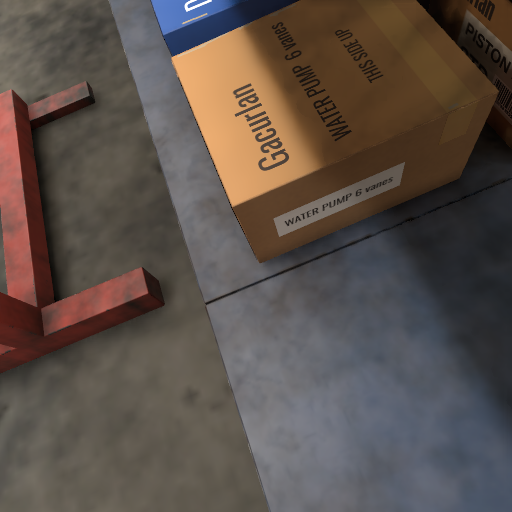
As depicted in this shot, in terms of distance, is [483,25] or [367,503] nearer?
[367,503]

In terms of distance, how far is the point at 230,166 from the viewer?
0.449m

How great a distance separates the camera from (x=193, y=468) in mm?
696

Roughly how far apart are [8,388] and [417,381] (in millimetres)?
769

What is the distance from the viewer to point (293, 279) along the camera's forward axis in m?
0.555

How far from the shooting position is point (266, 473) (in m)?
0.469

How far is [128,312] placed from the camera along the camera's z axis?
0.791 metres

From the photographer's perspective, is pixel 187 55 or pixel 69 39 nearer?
pixel 187 55

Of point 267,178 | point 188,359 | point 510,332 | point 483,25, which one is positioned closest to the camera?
point 267,178

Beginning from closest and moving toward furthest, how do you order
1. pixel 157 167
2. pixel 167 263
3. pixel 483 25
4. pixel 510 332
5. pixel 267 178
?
pixel 267 178 < pixel 510 332 < pixel 483 25 < pixel 167 263 < pixel 157 167

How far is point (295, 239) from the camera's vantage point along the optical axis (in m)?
0.546

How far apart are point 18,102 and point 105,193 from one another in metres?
0.358

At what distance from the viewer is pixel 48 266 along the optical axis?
86.8cm

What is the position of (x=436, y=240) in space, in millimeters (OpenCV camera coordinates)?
(236, -20, 538)

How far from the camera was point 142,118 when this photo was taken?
3.405ft

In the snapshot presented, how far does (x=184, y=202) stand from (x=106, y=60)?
75.8 centimetres

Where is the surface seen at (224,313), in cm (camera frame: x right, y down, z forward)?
(-4.2, 7.8, 55.4)

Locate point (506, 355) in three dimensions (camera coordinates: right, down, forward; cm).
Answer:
(28.6, 11.4, 47.0)

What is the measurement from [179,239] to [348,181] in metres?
0.493

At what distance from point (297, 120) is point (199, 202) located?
231 millimetres

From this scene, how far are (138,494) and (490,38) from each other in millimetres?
856

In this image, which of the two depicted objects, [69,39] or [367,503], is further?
[69,39]

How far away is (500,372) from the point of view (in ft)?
1.523
